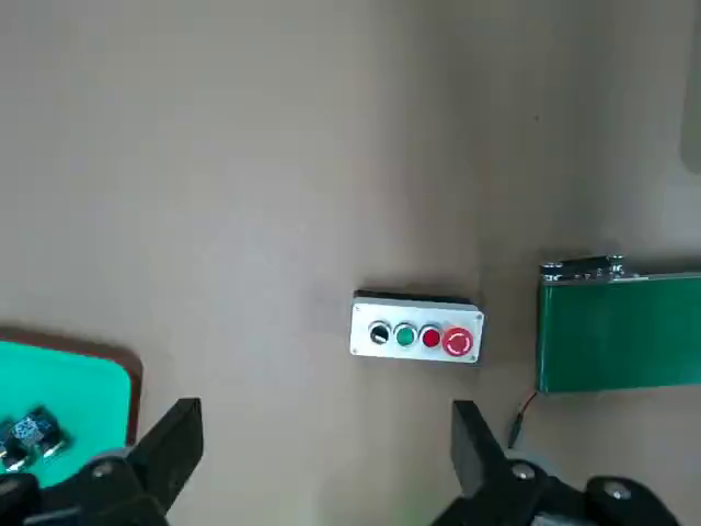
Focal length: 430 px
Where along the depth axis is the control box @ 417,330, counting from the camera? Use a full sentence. Seen from the camera, the control box @ 417,330 lies at a depth of 54.9 cm.
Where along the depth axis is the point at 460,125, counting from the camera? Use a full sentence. Seen from the camera, the point at 460,125 lies at a depth of 56.7 cm.
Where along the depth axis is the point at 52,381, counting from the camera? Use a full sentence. Seen from the camera, the point at 52,381 lies at a depth of 61.9 cm.
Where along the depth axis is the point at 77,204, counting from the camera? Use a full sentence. Seen from the camera, the point at 77,204 lies at a depth of 58.2 cm.
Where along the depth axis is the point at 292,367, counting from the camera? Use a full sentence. Seen from the camera, the point at 292,367 lies at a depth of 63.3 cm.
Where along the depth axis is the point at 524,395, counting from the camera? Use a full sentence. Seen from the camera, the point at 524,395 lies at a depth of 64.4 cm.
